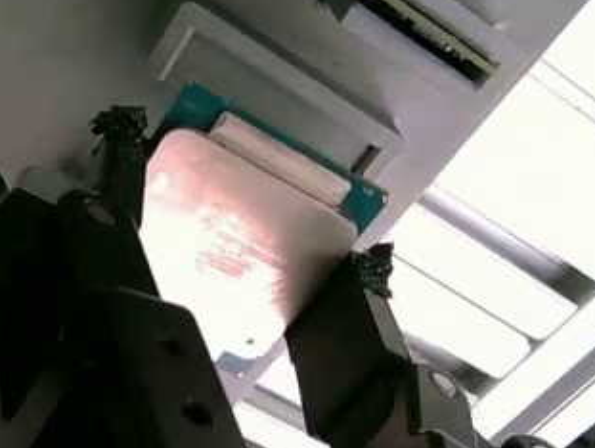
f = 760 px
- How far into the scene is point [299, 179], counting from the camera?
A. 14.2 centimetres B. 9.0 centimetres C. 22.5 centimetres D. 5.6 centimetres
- A
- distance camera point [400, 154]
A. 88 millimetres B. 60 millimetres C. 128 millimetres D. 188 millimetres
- D
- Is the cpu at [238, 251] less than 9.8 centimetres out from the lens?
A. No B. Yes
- A
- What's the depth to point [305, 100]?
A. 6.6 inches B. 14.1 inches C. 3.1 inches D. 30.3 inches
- A
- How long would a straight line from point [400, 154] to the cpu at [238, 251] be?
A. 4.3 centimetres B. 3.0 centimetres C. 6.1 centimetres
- C
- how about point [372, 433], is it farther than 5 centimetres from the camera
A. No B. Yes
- B
